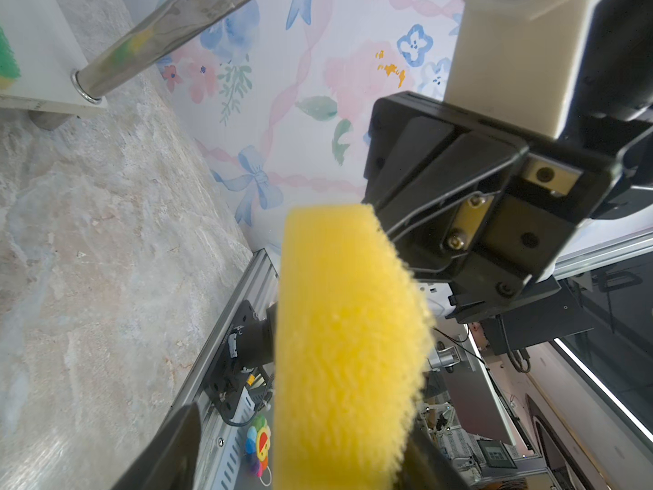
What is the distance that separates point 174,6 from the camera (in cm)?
25.3

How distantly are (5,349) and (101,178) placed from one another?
0.203 meters

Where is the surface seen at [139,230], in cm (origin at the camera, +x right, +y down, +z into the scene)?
(-24.3, -1.7, 36.5)

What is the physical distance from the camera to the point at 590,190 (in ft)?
0.424

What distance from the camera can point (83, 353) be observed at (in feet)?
0.826

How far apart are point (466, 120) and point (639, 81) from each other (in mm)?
86

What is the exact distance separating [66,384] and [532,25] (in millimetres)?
361

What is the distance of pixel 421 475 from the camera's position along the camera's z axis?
0.065 metres

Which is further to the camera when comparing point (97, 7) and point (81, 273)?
point (97, 7)

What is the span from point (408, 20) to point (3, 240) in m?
0.673

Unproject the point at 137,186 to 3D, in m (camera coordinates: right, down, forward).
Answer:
(-0.262, -0.075, 0.389)

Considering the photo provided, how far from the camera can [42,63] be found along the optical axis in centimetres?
23.2

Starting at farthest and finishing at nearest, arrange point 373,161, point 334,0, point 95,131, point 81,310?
1. point 334,0
2. point 95,131
3. point 81,310
4. point 373,161

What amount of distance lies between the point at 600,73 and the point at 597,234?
0.731m

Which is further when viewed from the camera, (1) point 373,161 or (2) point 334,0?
(2) point 334,0

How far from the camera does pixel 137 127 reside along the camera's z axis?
0.431 m

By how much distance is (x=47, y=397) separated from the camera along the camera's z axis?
8.40 inches

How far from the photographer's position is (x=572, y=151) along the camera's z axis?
131 millimetres

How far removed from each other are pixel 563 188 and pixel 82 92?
372 mm

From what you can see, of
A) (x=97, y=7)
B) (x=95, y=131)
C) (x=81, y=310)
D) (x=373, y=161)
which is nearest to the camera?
(x=373, y=161)

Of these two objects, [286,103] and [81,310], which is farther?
[286,103]

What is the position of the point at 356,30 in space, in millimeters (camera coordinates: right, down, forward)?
(52, -383, 593)

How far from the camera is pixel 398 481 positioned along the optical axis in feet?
0.235
